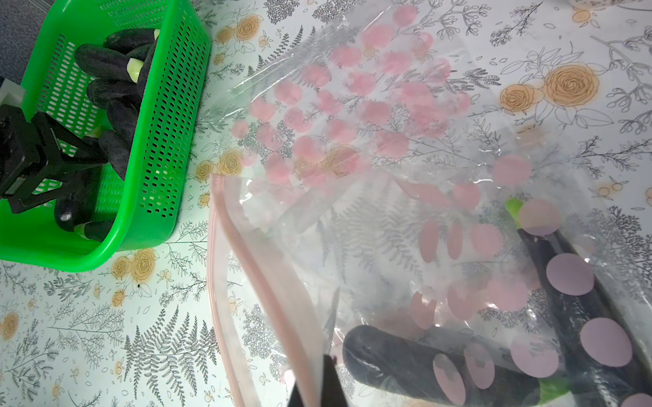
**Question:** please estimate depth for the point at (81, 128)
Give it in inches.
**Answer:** 17.1 inches

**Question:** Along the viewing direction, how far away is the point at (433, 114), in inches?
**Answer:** 12.0 inches

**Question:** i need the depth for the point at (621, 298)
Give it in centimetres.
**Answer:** 22.4 centimetres

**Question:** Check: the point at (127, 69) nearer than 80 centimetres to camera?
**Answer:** yes

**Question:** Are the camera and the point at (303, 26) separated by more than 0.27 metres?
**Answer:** yes

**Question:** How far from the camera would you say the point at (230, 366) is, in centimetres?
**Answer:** 29.5 centimetres

